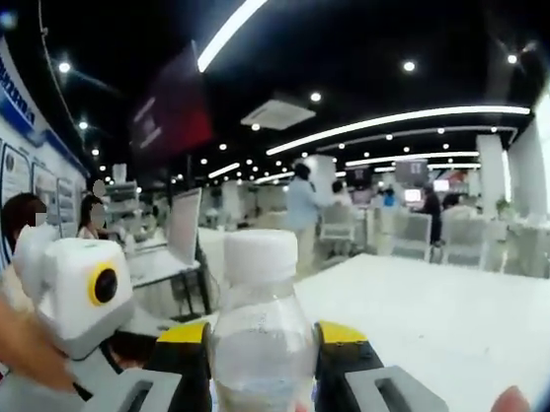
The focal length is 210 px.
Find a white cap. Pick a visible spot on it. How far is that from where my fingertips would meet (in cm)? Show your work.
Where the fingertips would meet: pixel (278, 317), depth ≈ 12.8 cm
White cap: pixel (259, 258), depth ≈ 7.8 cm
Ahead = object depth - fingertip depth = 7.8 - 12.8 = -5.0 cm
Right of the fingertips ≈ -1.2 cm
Down from the fingertips ≈ -4.6 cm
Total distance = √(ahead² + right² + down²) = √((-5.0)² + (-1.2)² + (-4.6)²) = 6.9 cm
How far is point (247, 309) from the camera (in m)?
0.08
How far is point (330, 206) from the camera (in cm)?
277.6
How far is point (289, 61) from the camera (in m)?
2.02
